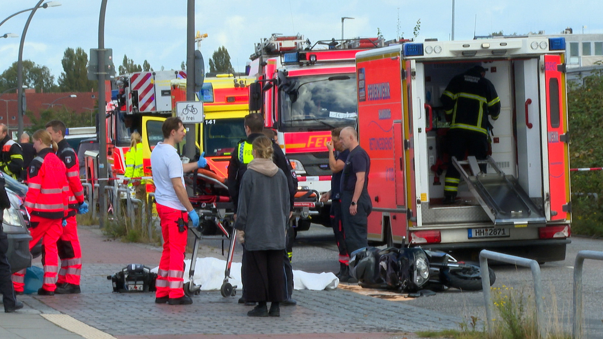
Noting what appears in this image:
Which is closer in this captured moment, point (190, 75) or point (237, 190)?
point (237, 190)

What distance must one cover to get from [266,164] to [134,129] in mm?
31158

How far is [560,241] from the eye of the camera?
71.5 ft

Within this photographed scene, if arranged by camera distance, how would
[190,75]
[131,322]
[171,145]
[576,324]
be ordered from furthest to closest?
[190,75] > [171,145] > [131,322] > [576,324]

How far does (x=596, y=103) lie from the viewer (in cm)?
3385

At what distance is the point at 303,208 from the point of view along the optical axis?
1852 cm

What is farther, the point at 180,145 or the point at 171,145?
the point at 180,145

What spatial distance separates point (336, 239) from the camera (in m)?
21.2

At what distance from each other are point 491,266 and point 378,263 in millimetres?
3420

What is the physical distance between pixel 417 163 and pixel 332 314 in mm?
5133

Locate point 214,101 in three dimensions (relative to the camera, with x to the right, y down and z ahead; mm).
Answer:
(-1850, -1447, 36687)

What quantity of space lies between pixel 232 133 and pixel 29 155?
17.8 ft

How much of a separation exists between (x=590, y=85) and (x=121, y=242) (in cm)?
1035

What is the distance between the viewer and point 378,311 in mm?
16359

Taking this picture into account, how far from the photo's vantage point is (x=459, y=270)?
1880 cm

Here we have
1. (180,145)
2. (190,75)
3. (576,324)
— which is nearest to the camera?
(576,324)

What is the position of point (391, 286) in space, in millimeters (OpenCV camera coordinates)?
(1000, 1302, 19063)

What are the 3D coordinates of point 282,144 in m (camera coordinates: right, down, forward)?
(-0.31, -0.42, 28.80)

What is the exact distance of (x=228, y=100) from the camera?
36749mm

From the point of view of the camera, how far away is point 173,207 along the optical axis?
17.2m

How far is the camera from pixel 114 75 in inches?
1421

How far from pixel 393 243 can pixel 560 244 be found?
215cm
